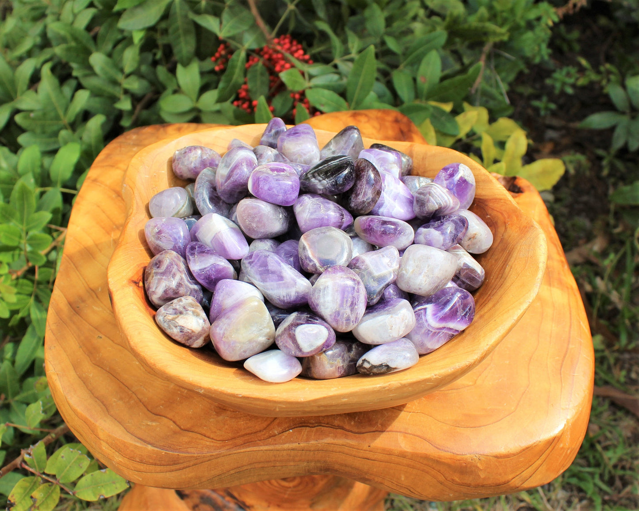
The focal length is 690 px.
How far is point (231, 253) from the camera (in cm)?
38.6
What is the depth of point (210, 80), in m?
0.622
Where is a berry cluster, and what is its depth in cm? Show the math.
Position in the image: (272, 66)
Edge pixels: (216, 70), (311, 62)
Size in the image = sqrt((311 - 216)^2 + (70 - 62)^2) = 95 px
True size ≈ 8.3 cm
Depth = focal length * true size / size in the image = 690 * 8.3 / 95 = 60.3 cm
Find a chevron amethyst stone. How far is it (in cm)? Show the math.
Position in the image: (441, 318)
Edge pixels: (413, 344), (468, 292)
Size in the image = sqrt((468 - 413)^2 + (344 - 292)^2) = 76 px
True size ≈ 3.9 cm
Depth = focal length * true size / size in the image = 690 * 3.9 / 76 = 35.4 cm
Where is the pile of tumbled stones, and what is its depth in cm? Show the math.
Position in the image: (313, 253)
Edge pixels: (149, 246), (482, 269)
Size in the image = sqrt((482 - 149)^2 + (269 - 246)^2) = 334 px
True size ≈ 18.4 cm
Depth = focal length * true size / size in the image = 690 * 18.4 / 334 = 38.0 cm
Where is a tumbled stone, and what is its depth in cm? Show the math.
Position in the image: (277, 279)
Edge pixels: (246, 255), (306, 303)
Size in the image = sqrt((306 - 246)^2 + (303 - 255)^2) = 77 px
True size ≈ 4.1 cm
Depth = focal length * true size / size in the image = 690 * 4.1 / 77 = 36.7 cm
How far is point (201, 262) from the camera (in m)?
0.374
